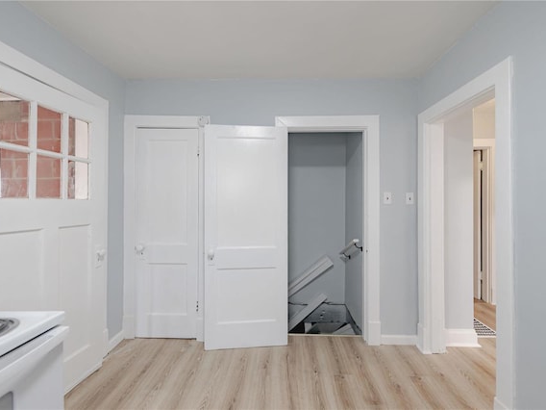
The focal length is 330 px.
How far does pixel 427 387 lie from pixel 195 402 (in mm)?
1605

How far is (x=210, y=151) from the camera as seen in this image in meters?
2.95

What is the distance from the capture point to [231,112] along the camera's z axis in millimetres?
3161

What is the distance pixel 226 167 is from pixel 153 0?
140cm

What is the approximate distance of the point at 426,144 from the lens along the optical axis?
288 cm

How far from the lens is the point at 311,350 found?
2907 millimetres

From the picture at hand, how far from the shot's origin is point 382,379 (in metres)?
2.42

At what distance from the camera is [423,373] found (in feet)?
8.26

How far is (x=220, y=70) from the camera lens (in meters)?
2.93

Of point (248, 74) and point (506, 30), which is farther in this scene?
point (248, 74)

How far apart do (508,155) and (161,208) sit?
2.75 metres

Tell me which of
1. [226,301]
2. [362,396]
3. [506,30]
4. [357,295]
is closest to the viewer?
[506,30]

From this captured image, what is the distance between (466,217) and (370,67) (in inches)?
64.9

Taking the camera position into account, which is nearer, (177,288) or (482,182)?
(177,288)

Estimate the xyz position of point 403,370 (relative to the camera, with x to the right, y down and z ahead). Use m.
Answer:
(1.02, 1.29, 2.58)

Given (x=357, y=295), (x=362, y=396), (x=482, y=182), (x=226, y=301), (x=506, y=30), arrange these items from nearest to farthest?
(x=506, y=30)
(x=362, y=396)
(x=226, y=301)
(x=357, y=295)
(x=482, y=182)

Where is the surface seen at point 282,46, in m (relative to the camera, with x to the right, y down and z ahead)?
(0.07, -1.19, 2.47)

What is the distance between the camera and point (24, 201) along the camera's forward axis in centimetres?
191

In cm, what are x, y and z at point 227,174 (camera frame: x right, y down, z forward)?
(-42, -28, 298)

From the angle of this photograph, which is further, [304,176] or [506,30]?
[304,176]

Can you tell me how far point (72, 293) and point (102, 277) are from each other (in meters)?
0.37

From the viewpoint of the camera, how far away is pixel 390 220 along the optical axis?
3101 millimetres

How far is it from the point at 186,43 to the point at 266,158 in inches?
44.4
